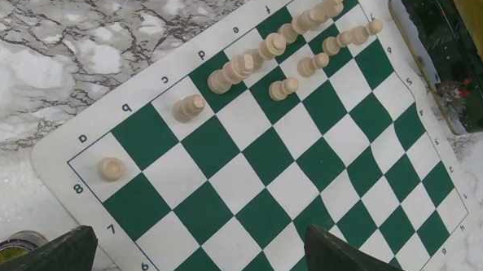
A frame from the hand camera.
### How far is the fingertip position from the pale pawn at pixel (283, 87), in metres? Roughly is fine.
It's 0.18 m.

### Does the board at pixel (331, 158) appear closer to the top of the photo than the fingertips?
Yes.

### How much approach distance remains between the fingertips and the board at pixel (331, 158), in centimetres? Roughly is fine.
Around 15 cm forward.

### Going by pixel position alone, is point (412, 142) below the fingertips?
No.

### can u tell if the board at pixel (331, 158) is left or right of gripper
Right, as far as I can tell.

